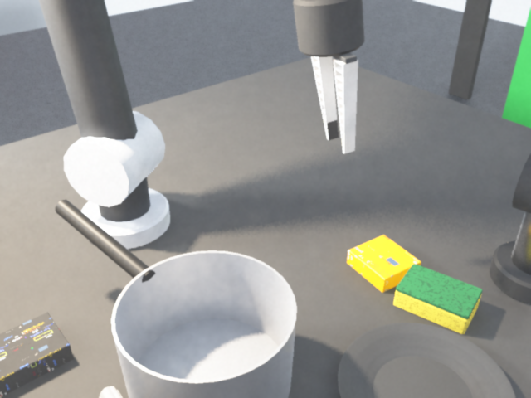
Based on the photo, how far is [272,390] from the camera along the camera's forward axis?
22.86 inches

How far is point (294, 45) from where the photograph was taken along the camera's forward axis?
168.49 inches

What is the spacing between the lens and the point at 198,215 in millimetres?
956

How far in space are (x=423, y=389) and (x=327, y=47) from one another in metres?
0.41

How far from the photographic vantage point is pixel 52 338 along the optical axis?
2.240 ft

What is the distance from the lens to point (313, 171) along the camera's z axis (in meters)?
1.08

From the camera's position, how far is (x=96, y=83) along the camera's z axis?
29.91 inches

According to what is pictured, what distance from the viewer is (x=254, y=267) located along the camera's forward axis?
0.68 meters

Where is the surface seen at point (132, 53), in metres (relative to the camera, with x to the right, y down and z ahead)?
(-0.989, -1.081, 4.106)

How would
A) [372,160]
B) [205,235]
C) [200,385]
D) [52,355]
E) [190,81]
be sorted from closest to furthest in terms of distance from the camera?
[200,385], [52,355], [205,235], [372,160], [190,81]

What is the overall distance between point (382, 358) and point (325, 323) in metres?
0.09

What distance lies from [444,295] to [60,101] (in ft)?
10.12

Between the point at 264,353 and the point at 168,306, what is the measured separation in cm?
13.5

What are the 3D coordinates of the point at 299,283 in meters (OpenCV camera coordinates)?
(0.050, 0.124, 0.808)

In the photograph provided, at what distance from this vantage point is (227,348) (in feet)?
2.30

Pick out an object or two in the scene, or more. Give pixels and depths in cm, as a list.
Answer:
- pot [198,322]: 73.9 cm
- box [381,262]: 81.0 cm

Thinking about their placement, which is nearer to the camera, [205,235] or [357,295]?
[357,295]

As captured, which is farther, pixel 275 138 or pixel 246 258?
pixel 275 138
